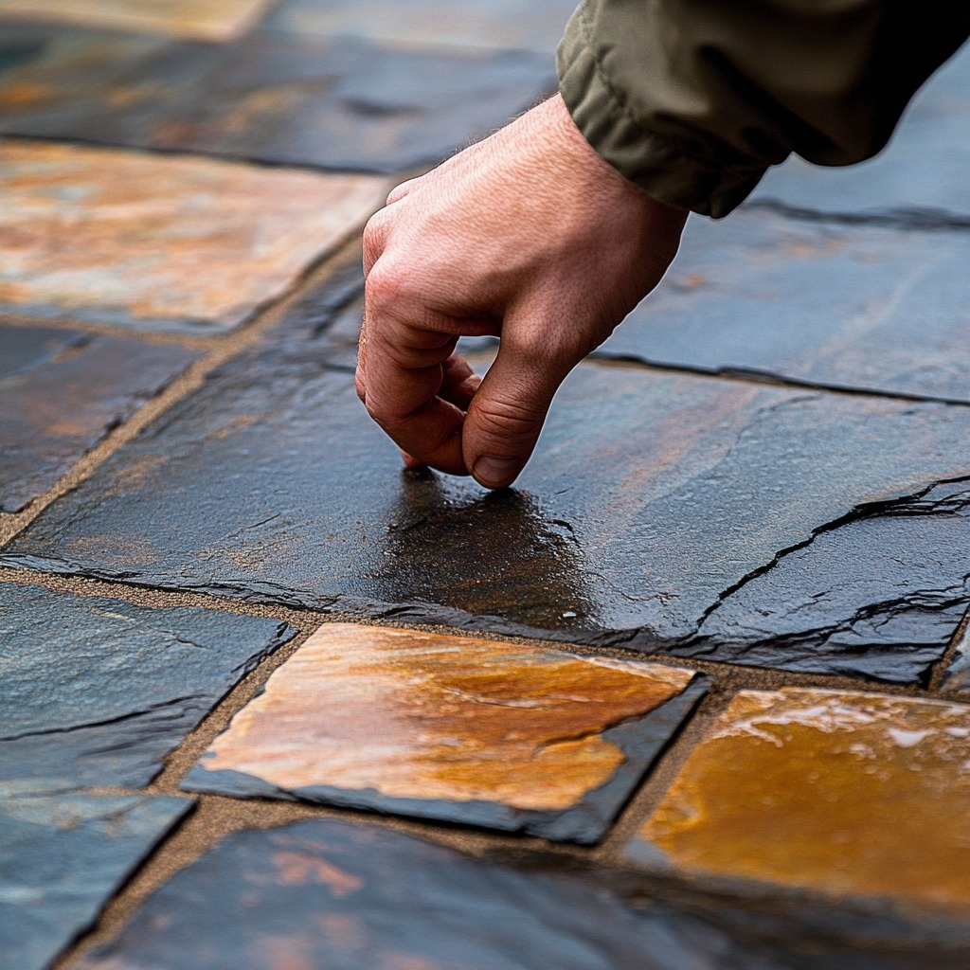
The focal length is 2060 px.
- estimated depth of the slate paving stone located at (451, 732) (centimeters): 59.4
